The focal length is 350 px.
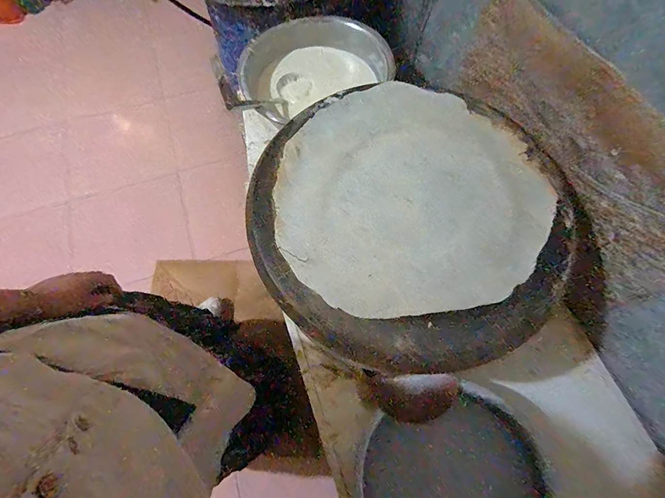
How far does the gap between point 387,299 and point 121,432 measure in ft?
1.108

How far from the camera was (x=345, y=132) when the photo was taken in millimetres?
628

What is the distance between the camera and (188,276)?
1332mm

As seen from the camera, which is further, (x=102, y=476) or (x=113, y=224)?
(x=113, y=224)

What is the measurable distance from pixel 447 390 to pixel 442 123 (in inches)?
19.49

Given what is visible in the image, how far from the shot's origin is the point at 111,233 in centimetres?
144.1

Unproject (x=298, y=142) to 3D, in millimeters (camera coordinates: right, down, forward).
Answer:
(-59, -187, 610)

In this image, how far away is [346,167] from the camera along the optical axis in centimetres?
60.6

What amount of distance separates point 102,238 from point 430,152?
140.5cm

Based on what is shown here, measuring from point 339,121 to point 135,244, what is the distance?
118.3 centimetres

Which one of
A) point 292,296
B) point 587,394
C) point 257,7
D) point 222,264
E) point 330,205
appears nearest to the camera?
point 292,296

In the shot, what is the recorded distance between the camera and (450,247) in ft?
1.755

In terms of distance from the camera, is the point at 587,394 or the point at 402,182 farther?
the point at 587,394

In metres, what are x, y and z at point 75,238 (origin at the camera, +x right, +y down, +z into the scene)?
(-1.061, -0.045, 1.431)

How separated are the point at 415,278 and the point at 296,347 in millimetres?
341

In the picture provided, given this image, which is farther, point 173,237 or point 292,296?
point 173,237

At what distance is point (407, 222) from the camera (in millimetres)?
567

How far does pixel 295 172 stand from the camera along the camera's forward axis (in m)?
0.589

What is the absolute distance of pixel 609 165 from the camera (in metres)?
0.595

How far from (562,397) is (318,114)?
74.3 cm

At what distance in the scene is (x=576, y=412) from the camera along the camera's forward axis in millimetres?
676

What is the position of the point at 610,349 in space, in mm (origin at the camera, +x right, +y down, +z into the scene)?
(555, 200, 693)

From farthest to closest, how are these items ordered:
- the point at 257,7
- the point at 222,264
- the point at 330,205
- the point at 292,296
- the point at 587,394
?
1. the point at 222,264
2. the point at 257,7
3. the point at 587,394
4. the point at 330,205
5. the point at 292,296
